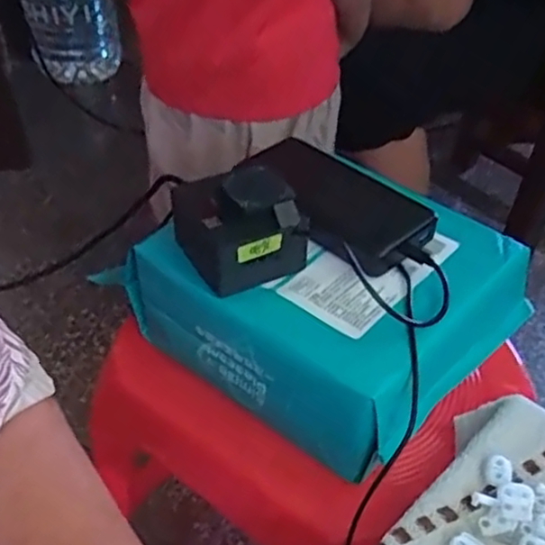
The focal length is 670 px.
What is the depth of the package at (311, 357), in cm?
53.0
